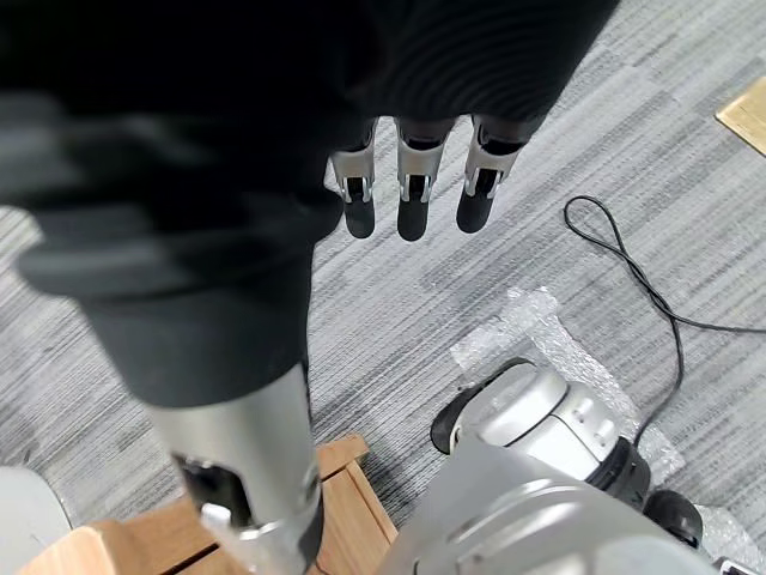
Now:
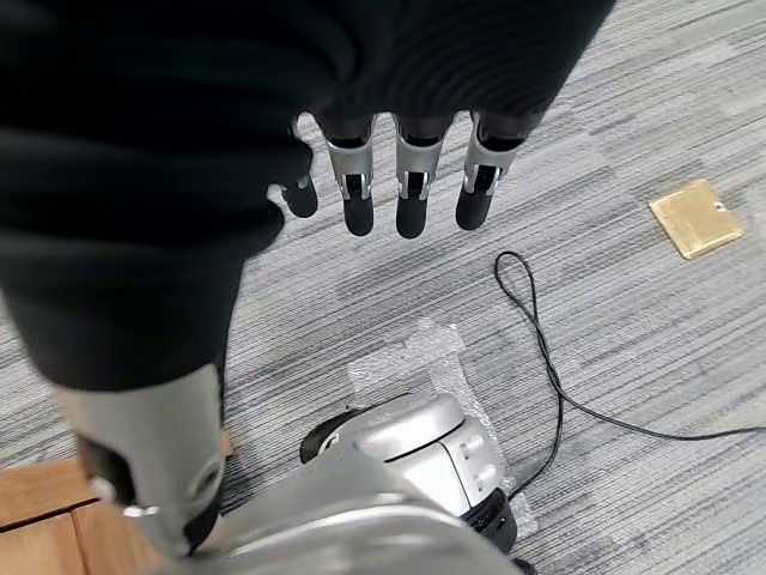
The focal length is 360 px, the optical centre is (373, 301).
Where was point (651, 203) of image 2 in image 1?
[718, 114]
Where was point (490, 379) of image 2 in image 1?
[595, 329]
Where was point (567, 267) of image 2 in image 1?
[648, 201]
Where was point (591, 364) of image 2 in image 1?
[700, 291]
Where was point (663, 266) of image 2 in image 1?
[750, 174]
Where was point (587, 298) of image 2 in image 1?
[677, 227]
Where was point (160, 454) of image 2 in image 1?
moved
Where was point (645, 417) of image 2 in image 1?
out of view
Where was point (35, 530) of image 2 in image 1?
hidden
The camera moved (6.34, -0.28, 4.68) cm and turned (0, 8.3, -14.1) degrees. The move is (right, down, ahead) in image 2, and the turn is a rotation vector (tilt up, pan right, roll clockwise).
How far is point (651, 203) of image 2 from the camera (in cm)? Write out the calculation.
Match in image 1: (718, 114)
Lens distortion: too large to triangulate
Estimated depth ≈ 64.0 cm
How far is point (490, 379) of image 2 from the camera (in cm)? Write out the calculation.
Match in image 1: (595, 329)
Lens distortion: small
Without the rotation = (595, 329) rotated by (0, -8.3, 14.1) degrees = (517, 370)
Disparity in x = 517 - 490 = 27 px
Pixels from centre = 517 - 373 = 144 px
Depth = (focal length * move right - pixels from centre * move ahead) / disparity = (360 * 6.34 - 144 * 4.68) / 27 = (2282.4 - 673.92) / 27 = 1608.48 / 27 = 59.6 cm
